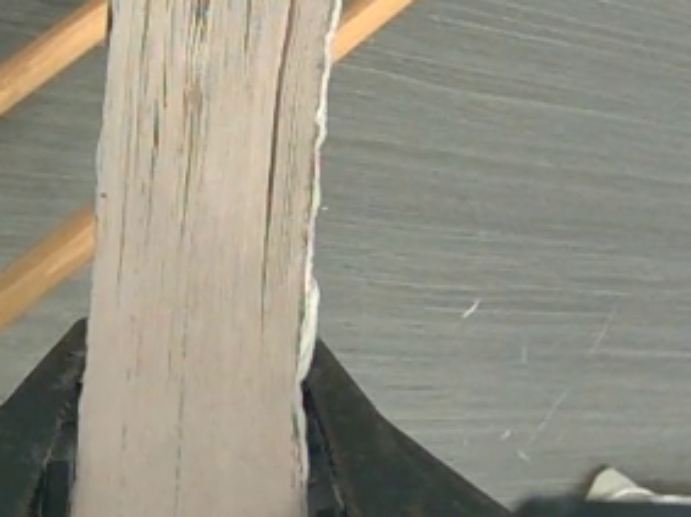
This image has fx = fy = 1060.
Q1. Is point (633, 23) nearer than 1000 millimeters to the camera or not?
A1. Yes.

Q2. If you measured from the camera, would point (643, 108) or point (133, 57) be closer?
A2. Point (133, 57).

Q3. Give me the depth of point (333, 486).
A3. Roughly 101 millimeters.

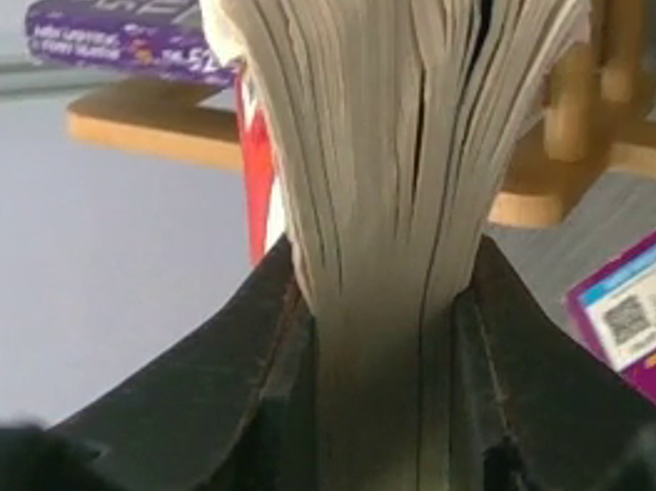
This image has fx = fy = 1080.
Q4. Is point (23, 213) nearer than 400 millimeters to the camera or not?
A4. No.

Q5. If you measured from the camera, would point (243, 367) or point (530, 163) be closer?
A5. Point (243, 367).

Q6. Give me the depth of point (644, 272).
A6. Roughly 322 millimeters.

